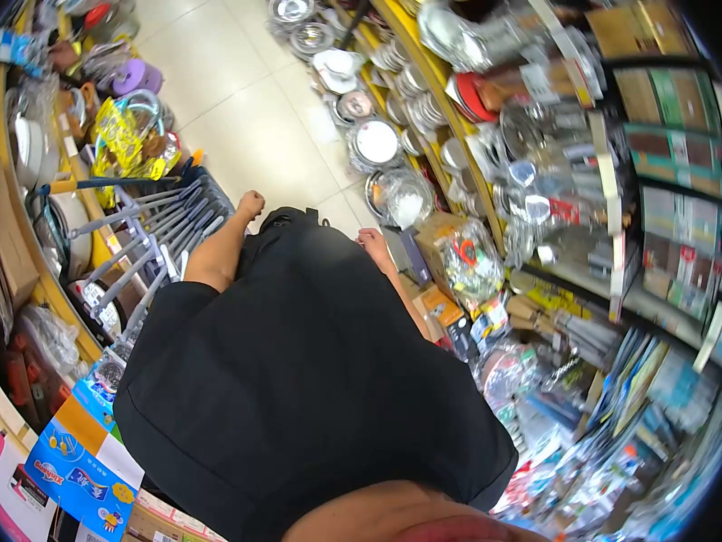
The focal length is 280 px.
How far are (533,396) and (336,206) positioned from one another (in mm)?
1353

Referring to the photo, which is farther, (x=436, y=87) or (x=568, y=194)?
(x=436, y=87)

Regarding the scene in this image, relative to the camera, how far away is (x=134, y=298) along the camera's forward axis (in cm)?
56.6

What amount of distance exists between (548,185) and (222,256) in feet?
2.92

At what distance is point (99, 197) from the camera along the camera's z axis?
578 millimetres

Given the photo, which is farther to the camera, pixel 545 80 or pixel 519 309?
pixel 519 309

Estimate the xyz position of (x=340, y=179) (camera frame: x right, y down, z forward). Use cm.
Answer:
(-10.4, -47.7, 139.2)

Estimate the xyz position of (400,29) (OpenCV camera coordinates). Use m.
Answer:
(0.151, -0.806, 0.660)

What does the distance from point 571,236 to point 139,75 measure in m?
1.89

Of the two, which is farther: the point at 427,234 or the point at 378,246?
the point at 427,234

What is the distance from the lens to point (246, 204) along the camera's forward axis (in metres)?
0.58

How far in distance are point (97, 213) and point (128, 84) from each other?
2.502ft

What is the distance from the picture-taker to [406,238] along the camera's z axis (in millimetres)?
1272

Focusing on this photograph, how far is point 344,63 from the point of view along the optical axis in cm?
100.7

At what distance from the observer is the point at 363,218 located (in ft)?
4.72

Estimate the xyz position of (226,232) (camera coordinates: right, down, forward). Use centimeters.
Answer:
(-23.9, -6.9, 45.0)

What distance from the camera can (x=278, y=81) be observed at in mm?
1149

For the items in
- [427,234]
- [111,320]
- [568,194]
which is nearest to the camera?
[111,320]

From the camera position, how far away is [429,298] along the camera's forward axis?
131.9cm

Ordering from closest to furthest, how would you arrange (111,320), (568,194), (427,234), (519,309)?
(111,320) < (568,194) < (519,309) < (427,234)

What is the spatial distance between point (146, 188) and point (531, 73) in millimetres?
1487

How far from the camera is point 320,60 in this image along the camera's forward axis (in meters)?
1.03

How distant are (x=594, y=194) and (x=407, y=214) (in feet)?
2.89
